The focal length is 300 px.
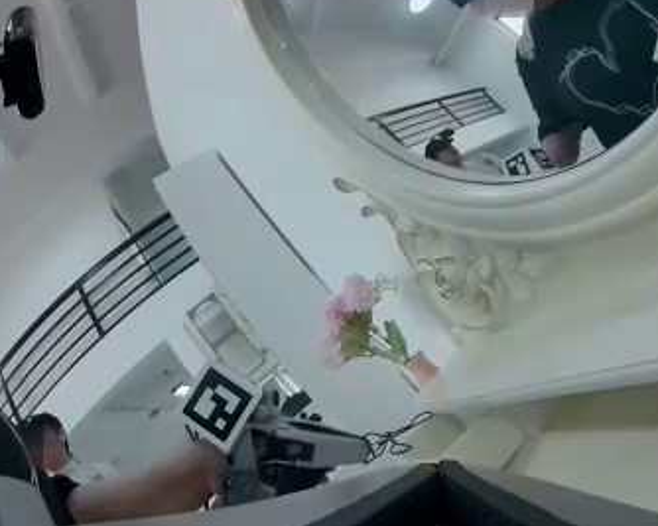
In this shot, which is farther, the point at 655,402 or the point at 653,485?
the point at 655,402

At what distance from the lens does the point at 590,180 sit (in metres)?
0.157

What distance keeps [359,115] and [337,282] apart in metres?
0.531

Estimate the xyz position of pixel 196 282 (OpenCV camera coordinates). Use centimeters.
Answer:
(-137.2, 17.0, 319.6)

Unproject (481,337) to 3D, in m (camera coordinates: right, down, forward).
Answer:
(0.210, 0.103, 0.370)

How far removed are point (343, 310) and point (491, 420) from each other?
0.920 feet

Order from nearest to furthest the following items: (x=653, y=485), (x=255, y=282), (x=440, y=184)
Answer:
(x=653, y=485)
(x=440, y=184)
(x=255, y=282)

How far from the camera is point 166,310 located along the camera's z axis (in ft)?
10.075

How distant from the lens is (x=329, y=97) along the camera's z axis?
433mm

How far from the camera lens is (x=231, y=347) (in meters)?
1.849

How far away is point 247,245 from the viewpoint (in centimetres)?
103.7

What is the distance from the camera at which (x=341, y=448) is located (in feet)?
0.904

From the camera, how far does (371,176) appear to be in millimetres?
383

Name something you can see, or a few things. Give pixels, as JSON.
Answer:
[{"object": "curler", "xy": [379, 448]}]

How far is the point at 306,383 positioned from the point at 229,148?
2.555 feet

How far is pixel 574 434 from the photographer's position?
0.182m

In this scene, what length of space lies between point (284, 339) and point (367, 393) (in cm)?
29.7

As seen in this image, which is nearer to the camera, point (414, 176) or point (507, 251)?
point (507, 251)
